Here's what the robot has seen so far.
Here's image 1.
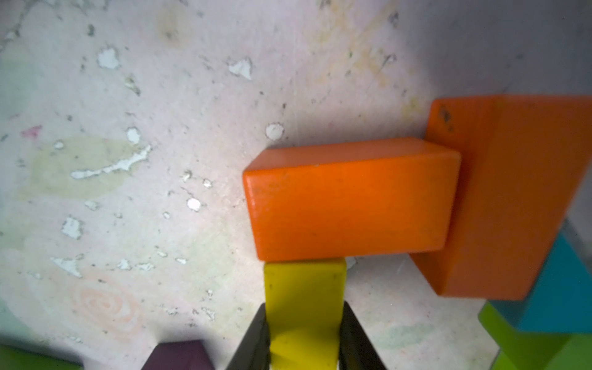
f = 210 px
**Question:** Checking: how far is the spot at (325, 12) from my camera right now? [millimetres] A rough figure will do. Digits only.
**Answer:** 68

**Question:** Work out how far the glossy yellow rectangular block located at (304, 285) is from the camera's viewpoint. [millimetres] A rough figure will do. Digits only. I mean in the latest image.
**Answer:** 72

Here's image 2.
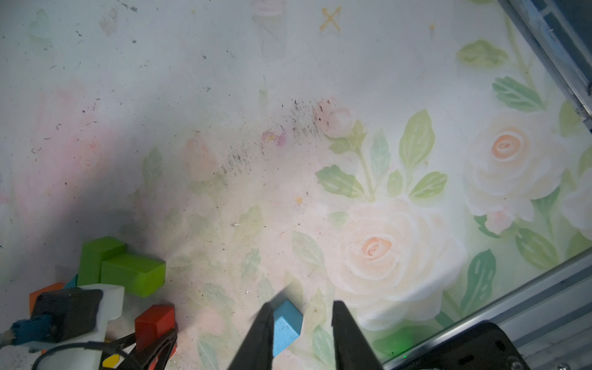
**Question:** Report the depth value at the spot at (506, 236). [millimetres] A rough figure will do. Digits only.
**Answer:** 202

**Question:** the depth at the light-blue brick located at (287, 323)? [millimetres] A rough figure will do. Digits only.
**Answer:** 217

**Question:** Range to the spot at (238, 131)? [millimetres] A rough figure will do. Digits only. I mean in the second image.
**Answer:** 236

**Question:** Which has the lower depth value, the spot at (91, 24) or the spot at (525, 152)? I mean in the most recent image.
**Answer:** spot at (525, 152)

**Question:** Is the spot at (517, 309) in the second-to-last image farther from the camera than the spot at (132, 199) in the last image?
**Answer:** No

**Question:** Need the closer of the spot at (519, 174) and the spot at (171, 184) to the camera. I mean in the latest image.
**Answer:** spot at (519, 174)

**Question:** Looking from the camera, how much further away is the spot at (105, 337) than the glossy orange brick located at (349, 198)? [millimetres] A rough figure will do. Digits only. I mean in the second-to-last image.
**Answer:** 64

